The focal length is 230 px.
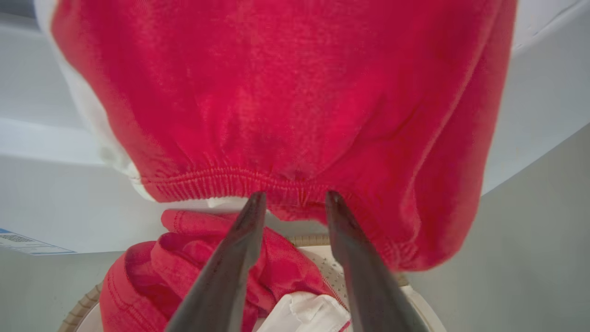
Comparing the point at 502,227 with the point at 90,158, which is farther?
the point at 502,227

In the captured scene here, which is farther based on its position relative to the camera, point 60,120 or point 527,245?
point 527,245

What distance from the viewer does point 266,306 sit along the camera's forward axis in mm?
196

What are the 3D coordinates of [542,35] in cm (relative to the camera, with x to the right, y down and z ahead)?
(10.8, -5.5, 9.2)

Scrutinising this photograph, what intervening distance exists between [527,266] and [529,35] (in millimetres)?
404

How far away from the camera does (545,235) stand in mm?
351

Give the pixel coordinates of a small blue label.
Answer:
[27,244]

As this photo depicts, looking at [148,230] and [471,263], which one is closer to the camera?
[148,230]

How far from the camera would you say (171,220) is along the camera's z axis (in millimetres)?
181

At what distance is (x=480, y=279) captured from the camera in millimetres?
313

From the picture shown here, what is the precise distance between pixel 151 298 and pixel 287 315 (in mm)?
110

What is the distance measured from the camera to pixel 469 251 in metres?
0.33

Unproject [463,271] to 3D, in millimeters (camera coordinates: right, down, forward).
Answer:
(244, 162, 319)

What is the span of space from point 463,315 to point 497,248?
124mm

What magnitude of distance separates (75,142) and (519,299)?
526mm

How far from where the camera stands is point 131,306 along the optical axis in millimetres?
157

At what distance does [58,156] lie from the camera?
0.442ft

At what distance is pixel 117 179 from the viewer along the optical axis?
15.1cm
